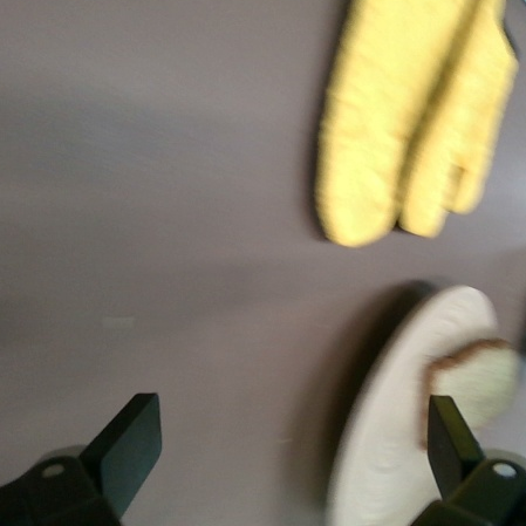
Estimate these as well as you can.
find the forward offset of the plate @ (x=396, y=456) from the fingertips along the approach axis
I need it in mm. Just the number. 314
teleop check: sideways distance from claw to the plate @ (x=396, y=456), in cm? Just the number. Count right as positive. 9.1
